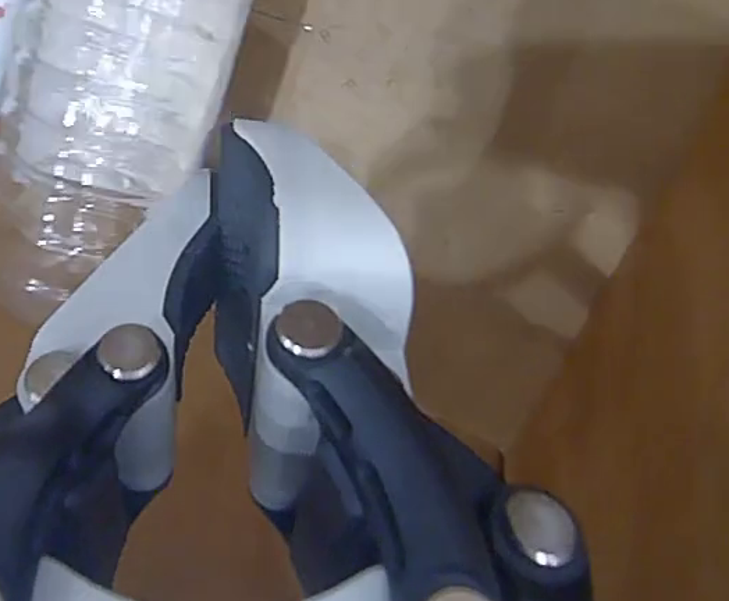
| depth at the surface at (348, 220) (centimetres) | 10.1 |
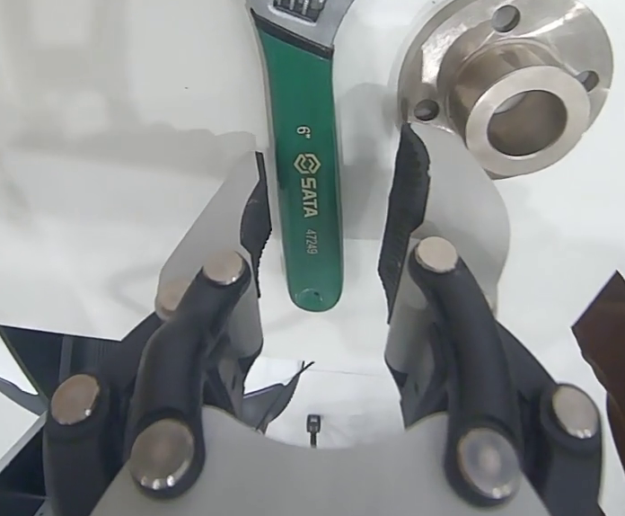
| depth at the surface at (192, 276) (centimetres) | 9.1 |
